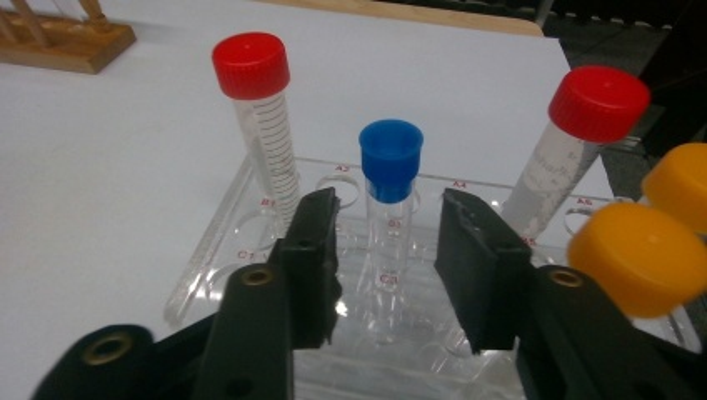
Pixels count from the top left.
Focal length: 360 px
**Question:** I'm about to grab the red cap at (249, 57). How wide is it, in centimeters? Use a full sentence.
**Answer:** The real-world width of the red cap at (249, 57) is close to 1.9 centimeters.

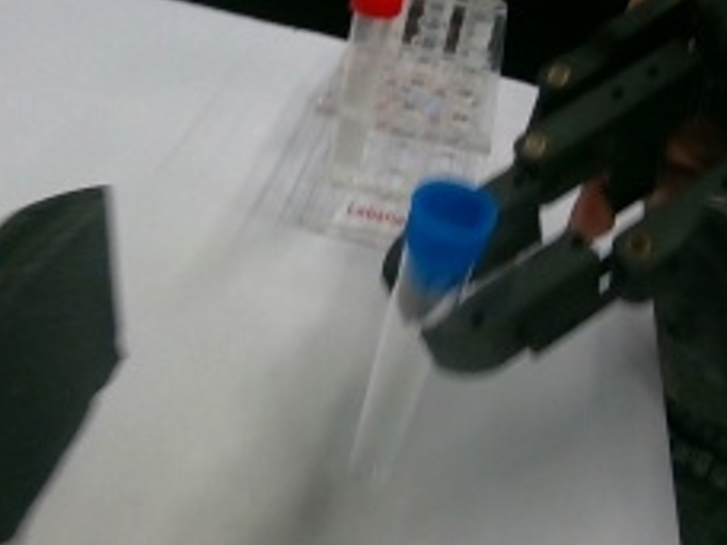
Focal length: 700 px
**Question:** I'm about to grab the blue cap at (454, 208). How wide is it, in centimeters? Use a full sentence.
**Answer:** The real-world width of the blue cap at (454, 208) is close to 1.5 centimeters.

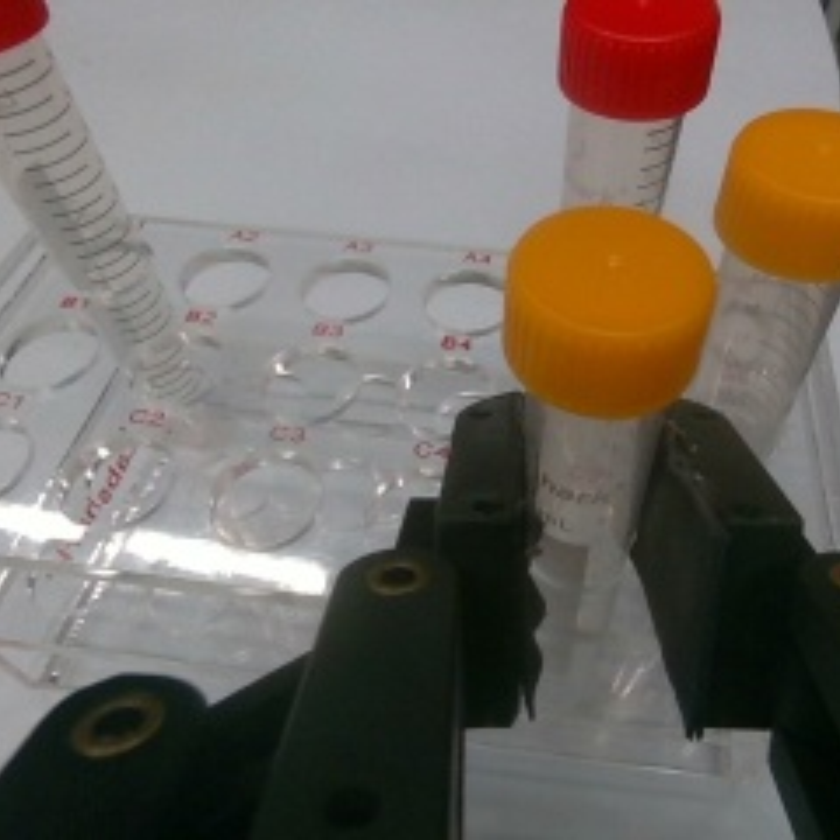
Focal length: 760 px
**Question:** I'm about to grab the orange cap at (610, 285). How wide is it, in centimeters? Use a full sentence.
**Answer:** The real-world width of the orange cap at (610, 285) is close to 1.6 centimeters.

